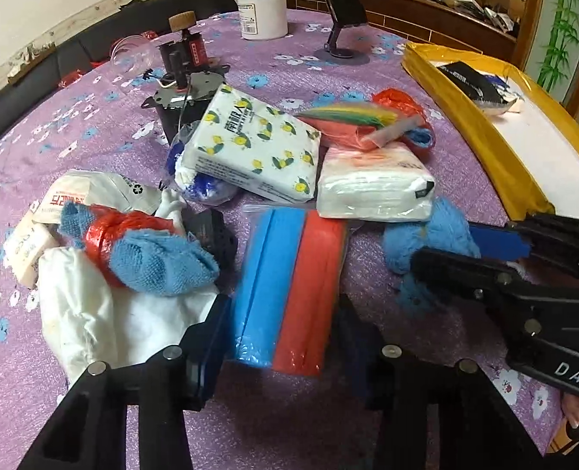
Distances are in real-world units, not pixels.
The straight-line distance between the point at [374, 315] and the point at [225, 350] is 75 mm.
The distance from the camera to the point at [374, 315] is 125 mm.
The vector from the point at [418, 346] to the point at [217, 177] has a length of 138 mm.
Checking the point at [225, 350] against the point at [366, 30], the one with less depth is the point at [225, 350].
